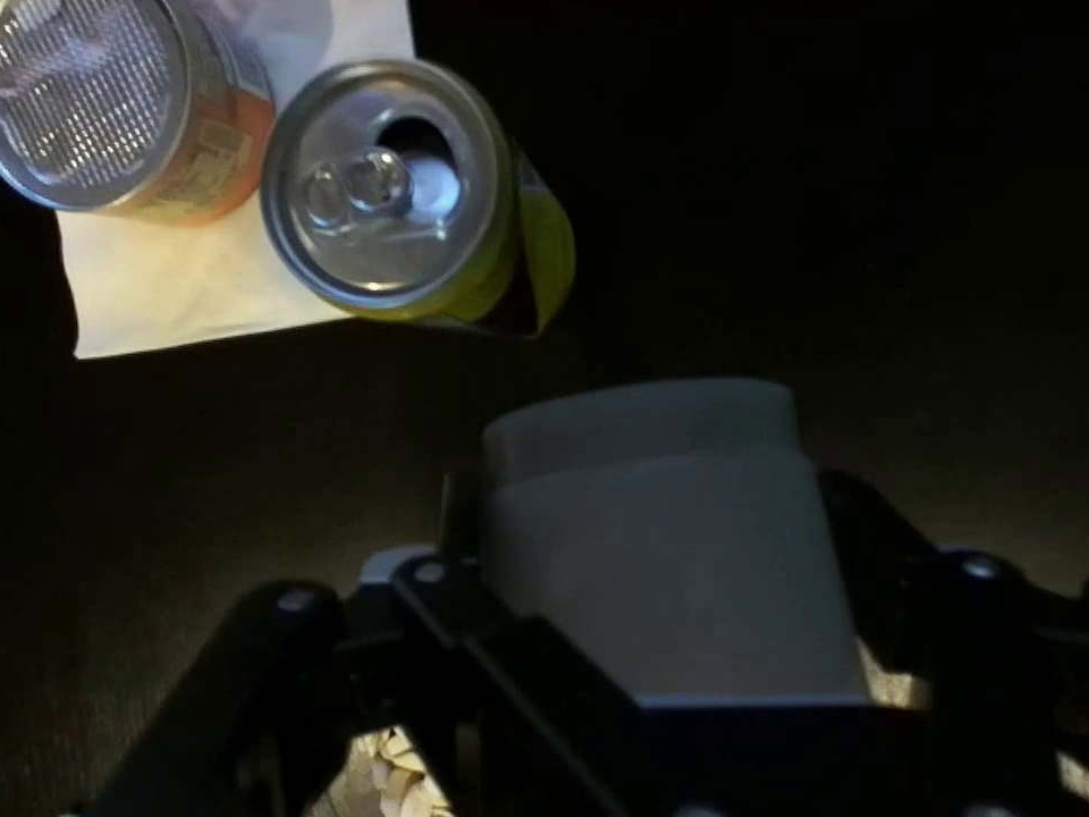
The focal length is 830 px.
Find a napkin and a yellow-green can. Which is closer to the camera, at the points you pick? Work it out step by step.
Napkin: at (175, 285), depth ≈ 36.5 cm
Yellow-green can: at (418, 222), depth ≈ 18.5 cm
Depths: 18.5 < 36.5
Closer: yellow-green can
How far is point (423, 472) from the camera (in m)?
0.34
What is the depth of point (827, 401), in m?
0.30
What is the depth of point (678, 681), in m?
0.13
